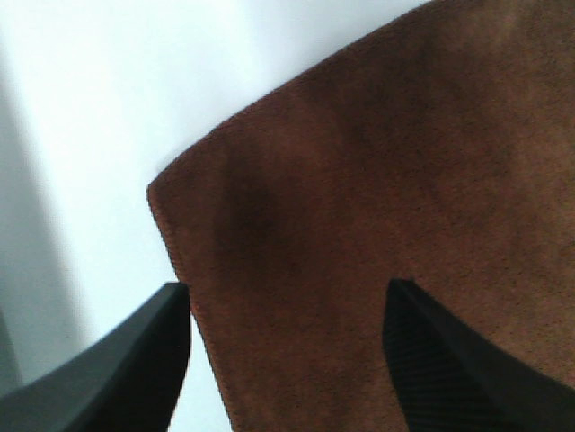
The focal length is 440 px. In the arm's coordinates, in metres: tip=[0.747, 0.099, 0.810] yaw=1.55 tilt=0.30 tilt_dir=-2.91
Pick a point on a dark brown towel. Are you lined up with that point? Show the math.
Dark brown towel: pixel (416, 157)
Spot straight below the gripper: (295, 253)
Error right in the image ≈ 0.053 m
Error up in the image ≈ 0.045 m
Image right, in the arm's axes = (cos(yaw), sin(yaw)) = (cos(1.55), sin(1.55)) = (0.021, 1.000)
Image up, in the arm's axes = (-sin(yaw), cos(yaw)) = (-1.000, 0.021)
Move = error right × image right + error up × image up = 0.053 × (0.021, 1.000) + 0.045 × (-1.000, 0.021) = (-0.044, 0.054) m
New position = tip + move = (0.747, 0.099) + (-0.044, 0.054) = (0.703, 0.153) m
Length of the move = √((-0.044)² + 0.054²) = 0.070 m
Lined up (within 0.02 m)? 0.070 ≥ 0.02, so no
